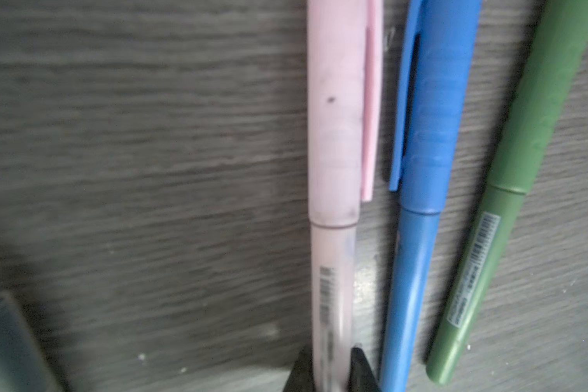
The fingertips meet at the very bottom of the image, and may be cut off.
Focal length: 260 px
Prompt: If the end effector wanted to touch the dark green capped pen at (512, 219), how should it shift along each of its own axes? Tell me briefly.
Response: Estimate: 2.5 inches right, 1.9 inches up and 0.6 inches forward.

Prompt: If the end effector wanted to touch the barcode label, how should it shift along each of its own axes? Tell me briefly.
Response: Estimate: 2.1 inches right, 1.2 inches up and 0.6 inches forward.

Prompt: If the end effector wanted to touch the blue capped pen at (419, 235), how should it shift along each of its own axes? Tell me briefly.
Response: Estimate: 1.1 inches right, 1.9 inches up and 0.3 inches forward.

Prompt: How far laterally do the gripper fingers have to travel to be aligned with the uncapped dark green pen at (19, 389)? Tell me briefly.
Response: Should be 3.0 inches left.

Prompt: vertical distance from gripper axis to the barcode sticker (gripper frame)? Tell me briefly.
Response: Looks like 1.5 inches up.

